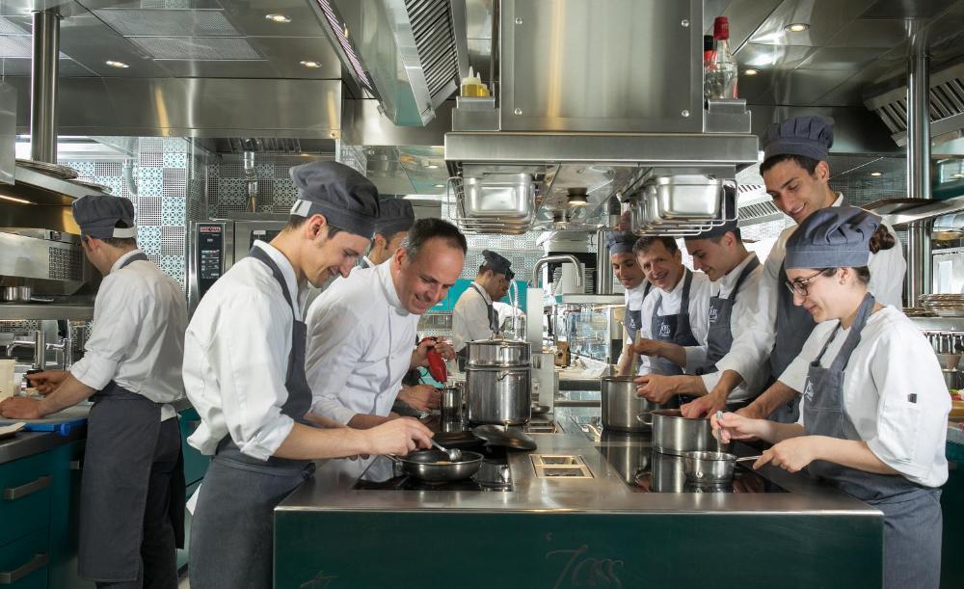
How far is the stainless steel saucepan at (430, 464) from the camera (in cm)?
198.3
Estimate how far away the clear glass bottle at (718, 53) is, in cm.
245.7
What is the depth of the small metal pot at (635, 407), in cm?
286.7
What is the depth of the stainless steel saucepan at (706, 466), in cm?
199.9
